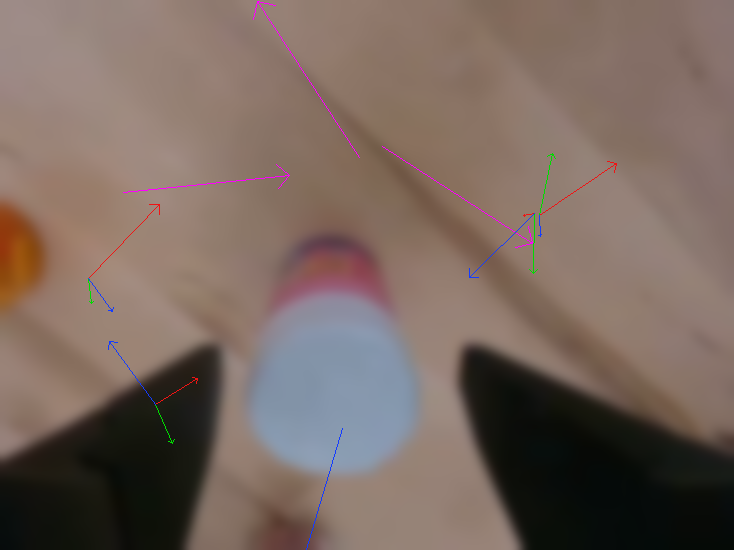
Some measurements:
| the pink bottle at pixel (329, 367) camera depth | 4 inches |
